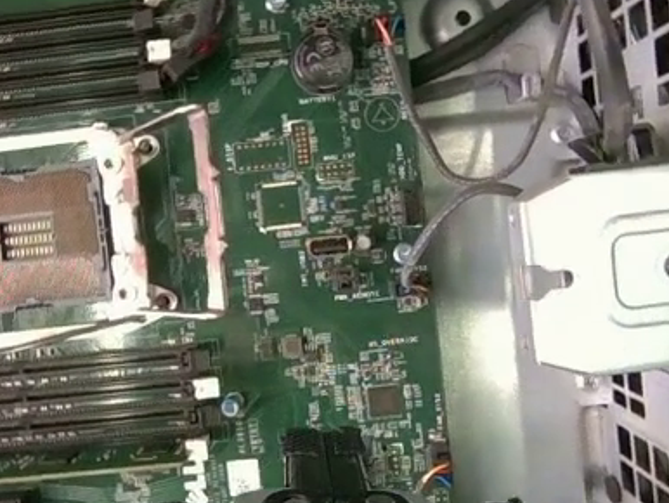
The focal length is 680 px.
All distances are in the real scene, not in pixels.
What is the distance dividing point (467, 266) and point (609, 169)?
0.095 metres

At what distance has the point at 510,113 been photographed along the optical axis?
0.266 m

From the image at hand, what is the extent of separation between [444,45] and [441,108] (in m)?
0.023

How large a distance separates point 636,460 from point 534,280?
117 mm

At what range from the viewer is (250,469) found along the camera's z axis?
248mm

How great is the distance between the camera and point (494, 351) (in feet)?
0.867

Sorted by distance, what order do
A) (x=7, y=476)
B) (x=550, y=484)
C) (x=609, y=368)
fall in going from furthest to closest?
(x=550, y=484)
(x=7, y=476)
(x=609, y=368)

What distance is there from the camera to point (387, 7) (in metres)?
0.247

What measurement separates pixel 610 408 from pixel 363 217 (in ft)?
0.388

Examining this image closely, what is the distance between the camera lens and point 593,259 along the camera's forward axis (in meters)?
0.169

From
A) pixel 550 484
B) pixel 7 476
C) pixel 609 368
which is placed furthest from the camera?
pixel 550 484

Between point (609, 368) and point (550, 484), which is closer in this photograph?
point (609, 368)

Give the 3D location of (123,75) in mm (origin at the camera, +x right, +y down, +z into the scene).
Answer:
(-75, -63, 239)

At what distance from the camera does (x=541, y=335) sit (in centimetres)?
17.1

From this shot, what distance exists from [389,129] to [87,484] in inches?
6.73

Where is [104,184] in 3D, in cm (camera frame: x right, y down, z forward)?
(-8.2, -2.4, 24.0)

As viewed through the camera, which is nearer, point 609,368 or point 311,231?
point 609,368

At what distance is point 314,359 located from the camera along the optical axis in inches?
9.77

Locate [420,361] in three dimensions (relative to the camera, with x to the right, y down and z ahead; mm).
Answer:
(31, 40, 249)

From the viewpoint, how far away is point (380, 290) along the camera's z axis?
0.249 metres

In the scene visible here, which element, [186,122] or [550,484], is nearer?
[186,122]

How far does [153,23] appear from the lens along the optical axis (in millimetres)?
226

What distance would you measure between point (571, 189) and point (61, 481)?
0.663 feet
